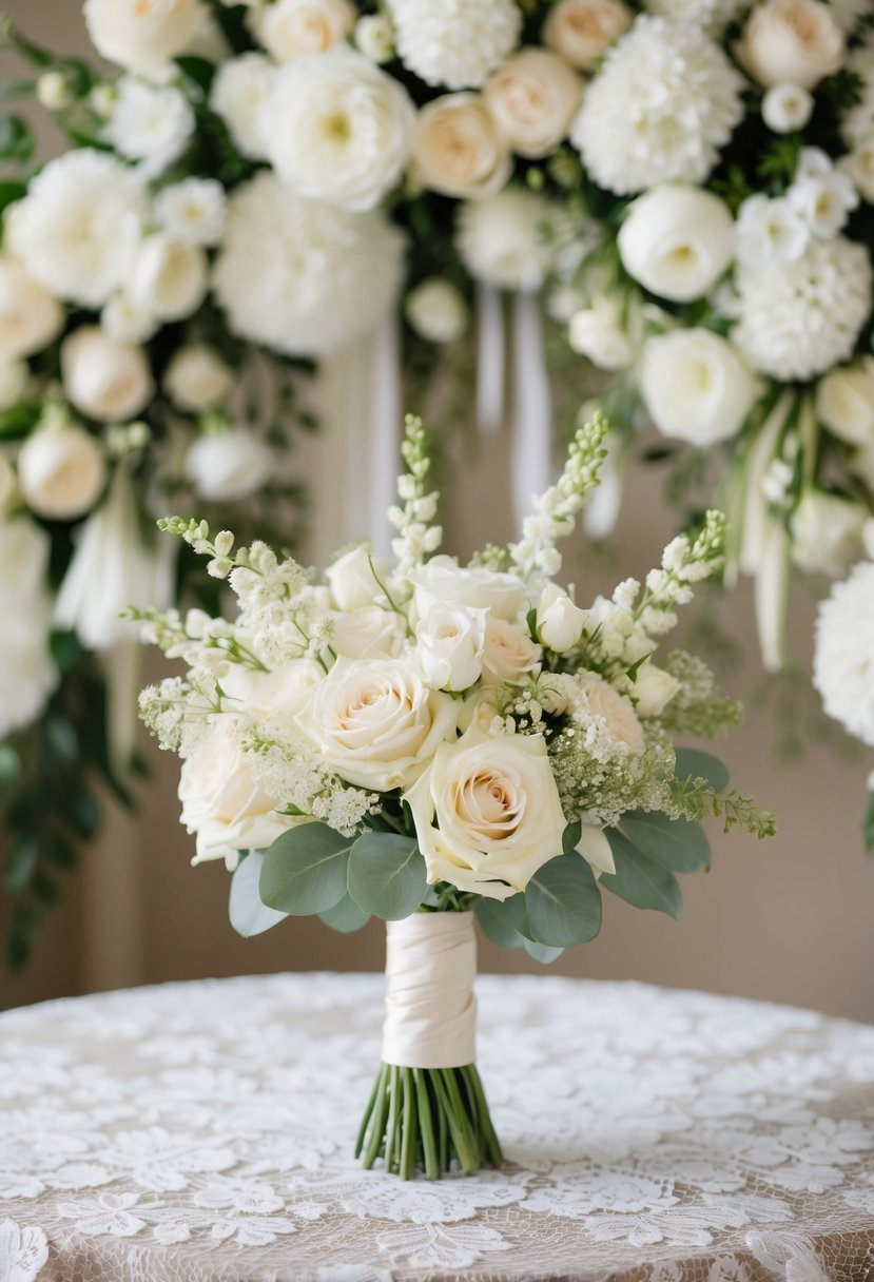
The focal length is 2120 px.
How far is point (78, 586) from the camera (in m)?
1.58
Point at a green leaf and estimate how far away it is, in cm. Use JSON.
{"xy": [305, 870], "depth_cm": 108.1}
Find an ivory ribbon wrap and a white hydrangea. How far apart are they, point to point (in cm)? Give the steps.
Ivory ribbon wrap: at (429, 991), depth ≈ 114.3 cm
White hydrangea: at (304, 269), depth ≈ 152.8 cm
Offset across the image ≈ 46.6 cm
Depth offset = 152.8 - 114.3 = 38.5 cm
Straight-line distance = √(offset across the image² + depth offset²) = √(46.6² + 38.5²) = 60.4 cm
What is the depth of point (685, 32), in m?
1.42
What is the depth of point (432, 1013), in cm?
114.4
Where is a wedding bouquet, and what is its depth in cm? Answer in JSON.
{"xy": [444, 765], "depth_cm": 104.3}
